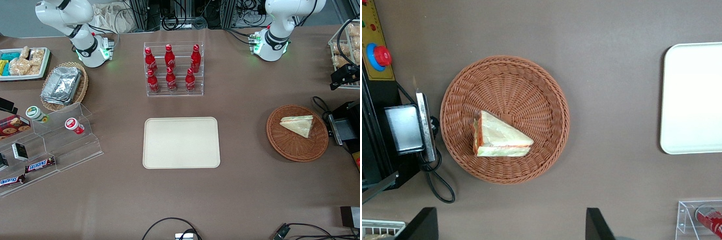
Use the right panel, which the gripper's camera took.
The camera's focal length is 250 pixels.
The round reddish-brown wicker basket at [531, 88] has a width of 29 cm.
